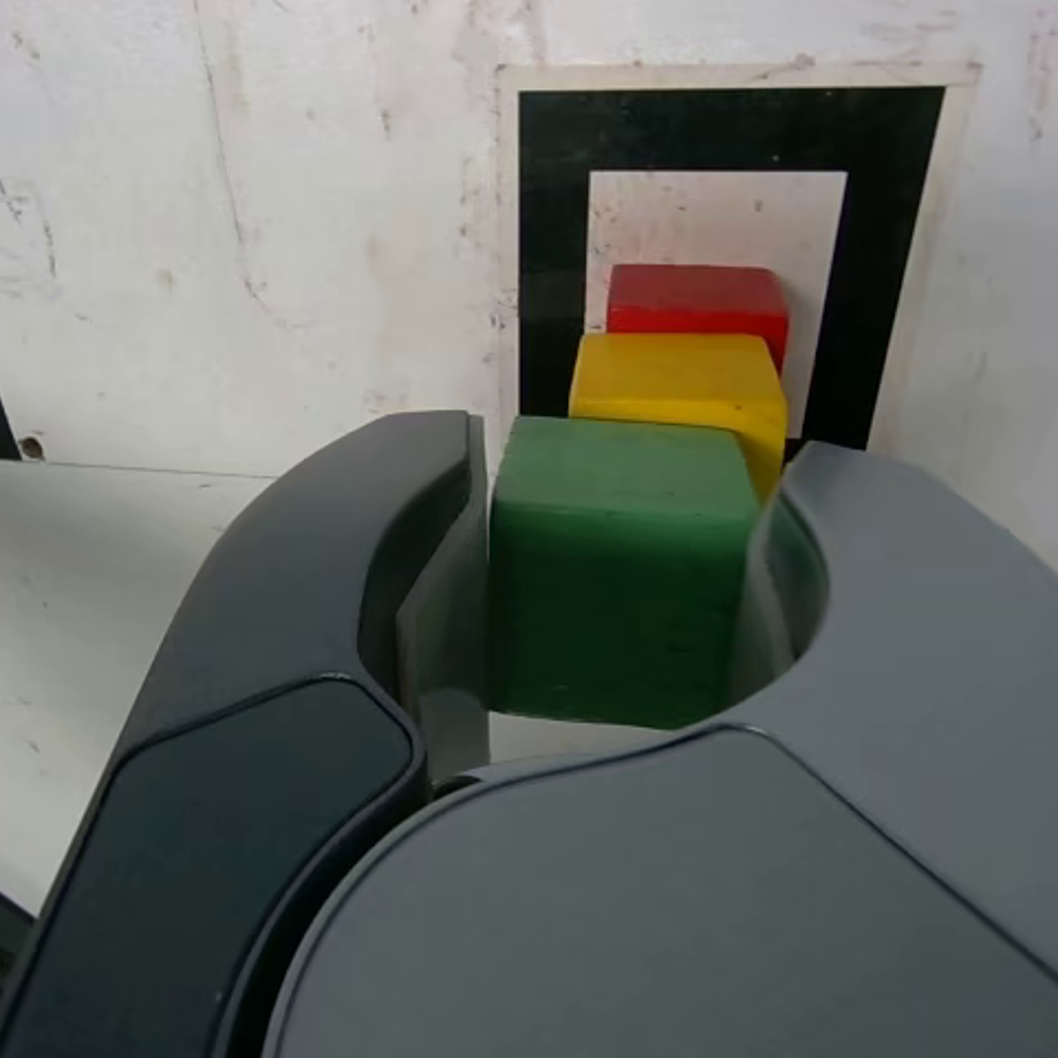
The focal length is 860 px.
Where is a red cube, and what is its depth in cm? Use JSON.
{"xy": [655, 298], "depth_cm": 19.9}
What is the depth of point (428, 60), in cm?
20.6
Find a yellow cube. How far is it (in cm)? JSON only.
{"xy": [691, 380], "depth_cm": 16.4}
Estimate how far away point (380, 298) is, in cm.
23.8
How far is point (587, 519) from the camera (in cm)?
11.8
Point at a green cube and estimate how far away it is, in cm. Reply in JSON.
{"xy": [622, 519], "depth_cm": 11.8}
